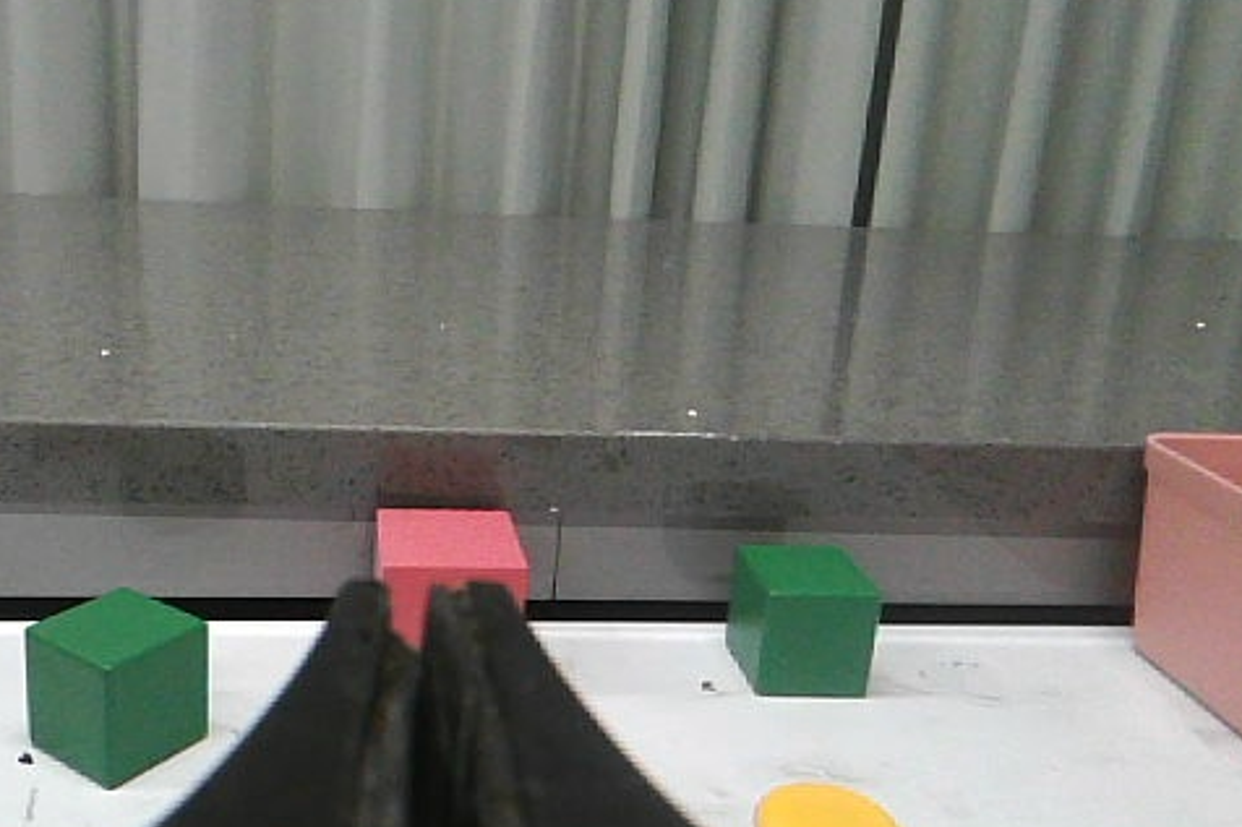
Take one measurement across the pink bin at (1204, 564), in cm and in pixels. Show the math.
Physical size ≈ 12.0 cm
Opposite edges: (1202, 434), (1202, 700)
Size in the image = 700 − 434 = 266 px
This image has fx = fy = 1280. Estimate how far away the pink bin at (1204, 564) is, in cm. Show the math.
Depth = focal length × physical size ÷ size in the image = 1280 × 12.0 ÷ 266 = 57.7 cm
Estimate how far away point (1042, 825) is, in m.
0.467
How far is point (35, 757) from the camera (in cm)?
47.7
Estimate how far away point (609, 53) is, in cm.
117.9
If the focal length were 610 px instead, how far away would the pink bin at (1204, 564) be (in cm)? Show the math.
Depth = focal length × physical size ÷ size in the image = 610 × 12.0 ÷ 266 = 27.5 cm
